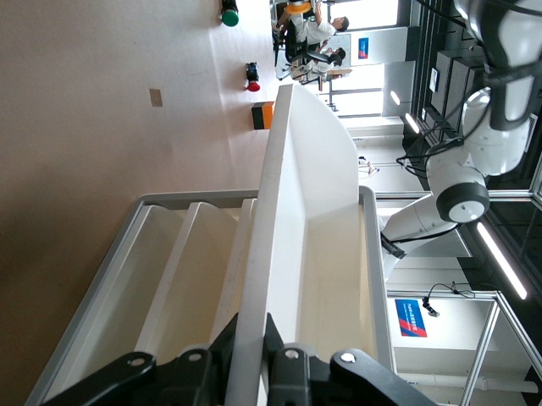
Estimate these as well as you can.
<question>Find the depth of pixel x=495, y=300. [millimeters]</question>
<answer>About 1818 mm</answer>
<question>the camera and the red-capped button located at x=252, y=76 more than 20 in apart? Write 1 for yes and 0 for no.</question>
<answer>1</answer>
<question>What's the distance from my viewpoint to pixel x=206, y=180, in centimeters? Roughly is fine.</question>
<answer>About 64 cm</answer>
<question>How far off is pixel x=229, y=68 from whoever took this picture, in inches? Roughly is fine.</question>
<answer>About 31 in</answer>
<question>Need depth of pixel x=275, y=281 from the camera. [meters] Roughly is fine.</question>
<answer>About 0.24 m</answer>
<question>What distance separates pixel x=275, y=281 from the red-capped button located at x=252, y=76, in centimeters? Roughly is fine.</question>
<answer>About 83 cm</answer>
